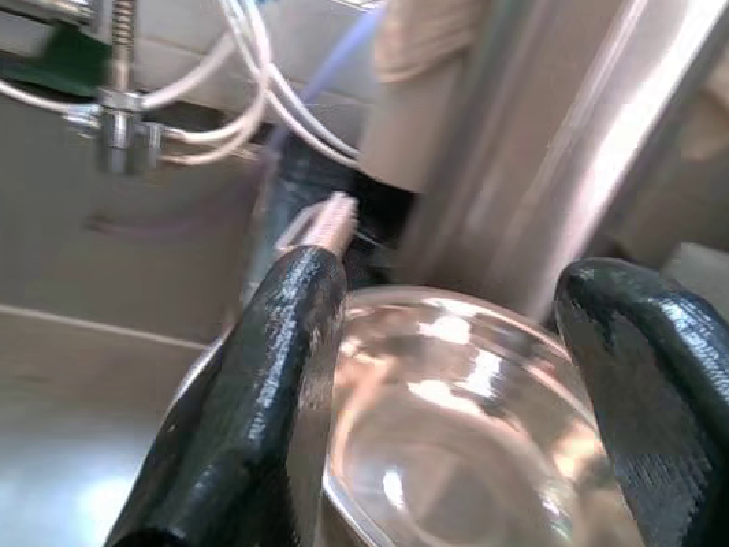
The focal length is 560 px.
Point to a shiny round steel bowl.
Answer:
(450, 435)

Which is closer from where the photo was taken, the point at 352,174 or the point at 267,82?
the point at 267,82

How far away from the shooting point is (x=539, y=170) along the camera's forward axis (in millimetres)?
274

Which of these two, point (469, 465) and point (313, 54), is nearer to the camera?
point (469, 465)

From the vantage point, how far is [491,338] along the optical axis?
0.245 meters

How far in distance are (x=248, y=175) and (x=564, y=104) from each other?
0.950 ft

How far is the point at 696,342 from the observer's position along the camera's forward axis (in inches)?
2.51

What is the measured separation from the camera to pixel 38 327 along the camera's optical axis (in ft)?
1.776

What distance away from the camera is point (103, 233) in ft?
1.662

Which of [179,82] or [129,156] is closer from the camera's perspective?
[129,156]

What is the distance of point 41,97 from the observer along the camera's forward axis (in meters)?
0.431

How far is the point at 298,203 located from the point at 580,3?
0.224 m

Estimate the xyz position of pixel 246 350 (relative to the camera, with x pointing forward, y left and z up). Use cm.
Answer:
(6.5, 1.4, -0.9)

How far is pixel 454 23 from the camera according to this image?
1.078 feet

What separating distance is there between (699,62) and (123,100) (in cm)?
31.6

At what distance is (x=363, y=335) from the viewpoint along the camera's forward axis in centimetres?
22.9

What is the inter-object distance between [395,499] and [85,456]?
34.5 centimetres

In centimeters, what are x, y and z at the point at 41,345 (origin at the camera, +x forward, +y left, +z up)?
(52.8, 30.8, -6.8)
